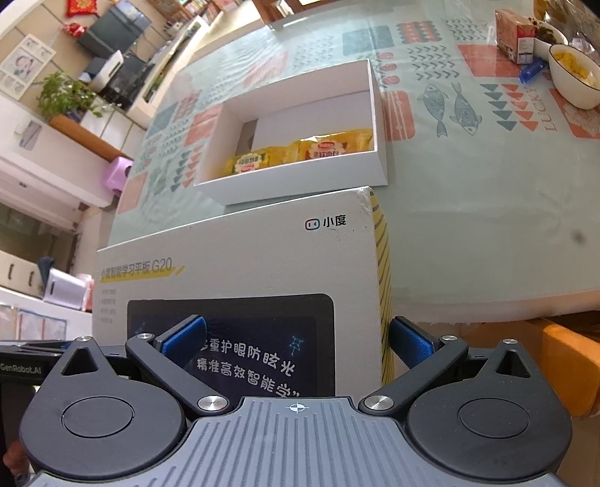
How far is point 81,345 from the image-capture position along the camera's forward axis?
0.070 meters

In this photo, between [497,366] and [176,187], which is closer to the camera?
[497,366]

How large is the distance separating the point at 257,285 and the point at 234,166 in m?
0.279

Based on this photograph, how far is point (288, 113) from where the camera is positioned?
1.335ft

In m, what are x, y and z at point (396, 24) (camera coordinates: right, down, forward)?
(0.200, -0.463, 0.391)

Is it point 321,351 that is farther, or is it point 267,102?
point 267,102

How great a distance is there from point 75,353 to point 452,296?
288mm

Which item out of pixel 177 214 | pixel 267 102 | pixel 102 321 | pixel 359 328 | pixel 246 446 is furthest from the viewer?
pixel 177 214

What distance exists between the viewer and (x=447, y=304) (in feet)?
0.806

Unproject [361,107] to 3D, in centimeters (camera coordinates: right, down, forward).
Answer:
(9.1, -20.9, 34.9)

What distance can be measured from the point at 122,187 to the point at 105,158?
387 mm

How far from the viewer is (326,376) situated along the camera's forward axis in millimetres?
107

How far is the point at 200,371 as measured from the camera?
0.131 meters

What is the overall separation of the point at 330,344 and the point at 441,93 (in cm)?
38.4

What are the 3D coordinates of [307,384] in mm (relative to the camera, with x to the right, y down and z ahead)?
(5, 54, 109)

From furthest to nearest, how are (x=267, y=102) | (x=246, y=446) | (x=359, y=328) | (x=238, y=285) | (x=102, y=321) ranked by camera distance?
(x=267, y=102) > (x=102, y=321) > (x=238, y=285) > (x=359, y=328) > (x=246, y=446)

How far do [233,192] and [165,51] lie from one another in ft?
10.607

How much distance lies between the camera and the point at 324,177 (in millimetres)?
312

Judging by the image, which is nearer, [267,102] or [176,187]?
[267,102]

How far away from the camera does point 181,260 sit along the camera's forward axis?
149 mm

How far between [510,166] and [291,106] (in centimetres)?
33.3

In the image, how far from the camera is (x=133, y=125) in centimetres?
209.9

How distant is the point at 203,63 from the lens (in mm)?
673
